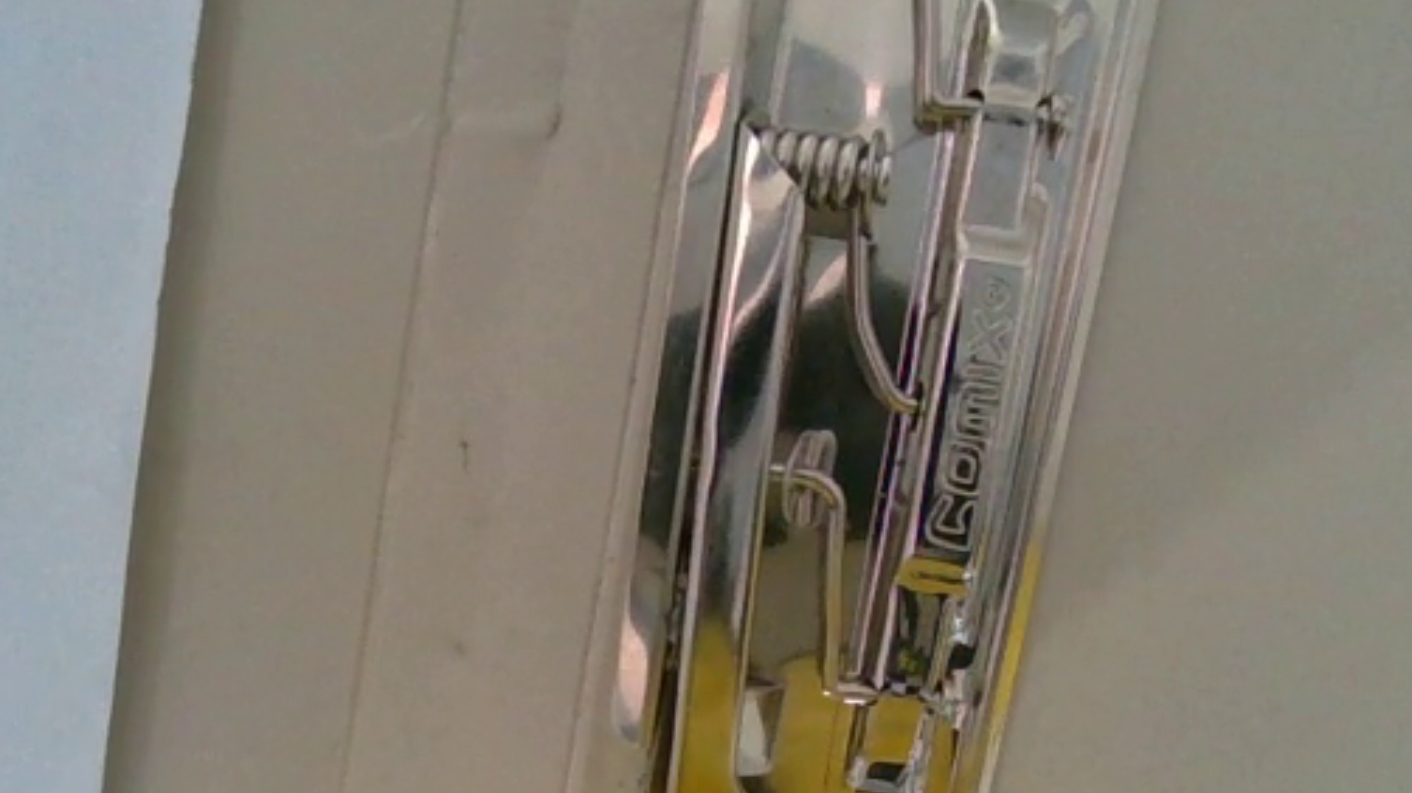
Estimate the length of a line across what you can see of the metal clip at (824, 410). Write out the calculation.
Physical size ≈ 3.5 cm
Opposite edges: (658, 383), (1058, 448)
Apparent size = √((1058 - 658)² + (448 - 383)²) = 405 px
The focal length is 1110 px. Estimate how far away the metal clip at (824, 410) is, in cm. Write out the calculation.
Distance from the camera = focal length × physical size / apparent size = 1110 × 3.5 / 405 = 9.6 cm
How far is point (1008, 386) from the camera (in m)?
0.094
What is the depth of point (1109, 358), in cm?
9.5
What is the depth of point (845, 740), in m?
0.096
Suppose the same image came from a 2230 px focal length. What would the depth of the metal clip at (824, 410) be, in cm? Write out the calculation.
Distance from the camera = focal length × physical size / apparent size = 2230 × 3.5 / 405 = 19.3 cm
